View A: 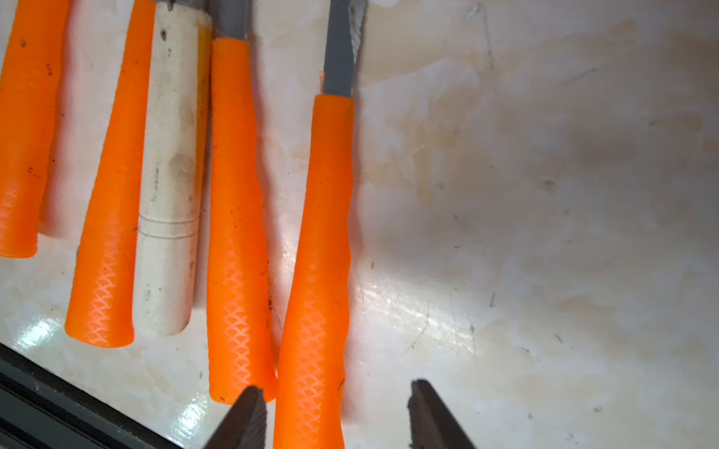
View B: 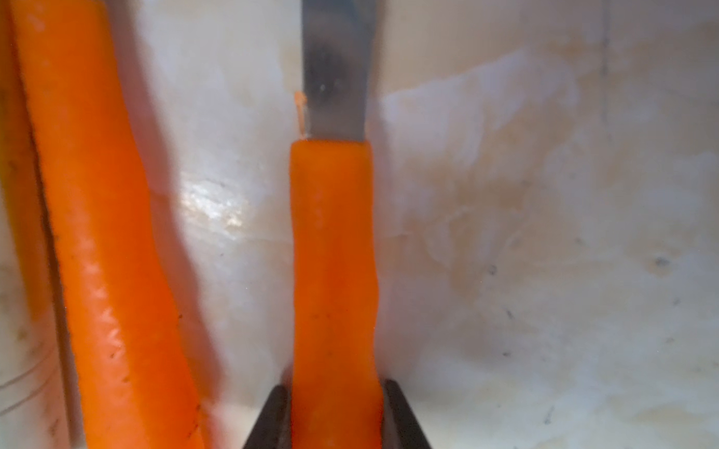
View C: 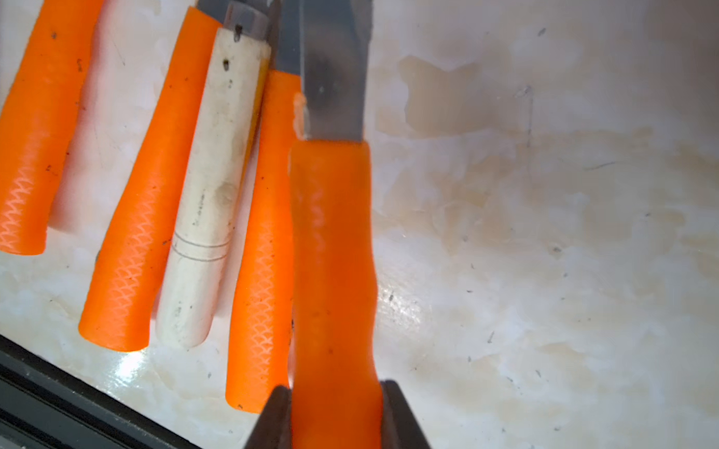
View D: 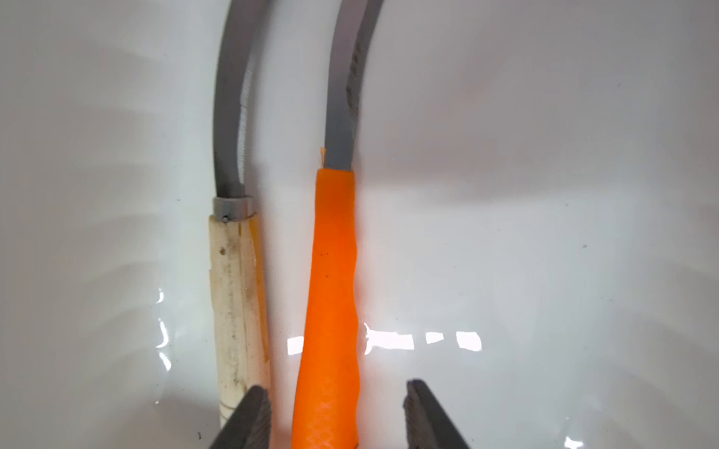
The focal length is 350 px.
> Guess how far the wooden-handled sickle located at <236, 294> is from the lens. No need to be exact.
15 centimeters
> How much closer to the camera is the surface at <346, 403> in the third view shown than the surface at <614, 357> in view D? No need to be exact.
7 centimeters
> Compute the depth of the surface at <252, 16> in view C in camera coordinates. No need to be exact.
13 centimeters
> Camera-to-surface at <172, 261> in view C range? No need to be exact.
14 centimeters
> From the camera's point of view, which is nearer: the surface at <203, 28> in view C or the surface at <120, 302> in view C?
the surface at <203, 28> in view C
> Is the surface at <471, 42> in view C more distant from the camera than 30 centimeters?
no
